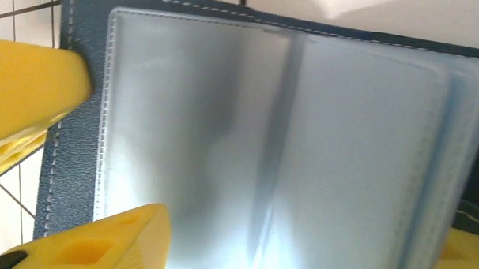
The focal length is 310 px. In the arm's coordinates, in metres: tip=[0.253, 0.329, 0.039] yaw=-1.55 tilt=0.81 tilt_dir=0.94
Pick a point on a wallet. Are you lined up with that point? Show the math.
Wallet: at (306, 149)
Going straight down, the gripper lands at: (279, 206)
Gap right in the image ≈ 0.012 m
Gap up in the image ≈ 0.021 m
Image right, in the arm's axes = (cos(yaw), sin(yaw)) = (cos(-1.55), sin(-1.55)) = (0.021, -1.000)
Image up, in the arm's axes = (-sin(yaw), cos(yaw)) = (1.000, 0.021)
Move = gap right × image right + gap up × image up = 0.012 × (0.021, -1.000) + 0.021 × (1.000, 0.021) = (0.021, -0.012) m
New position = tip + move = (0.253, 0.329) + (0.021, -0.012) = (0.274, 0.317) m
Length of the move = √(0.021² + (-0.012)²) = 0.024 m
Lined up (within 0.02 m)? 0.024 ≥ 0.02, so no
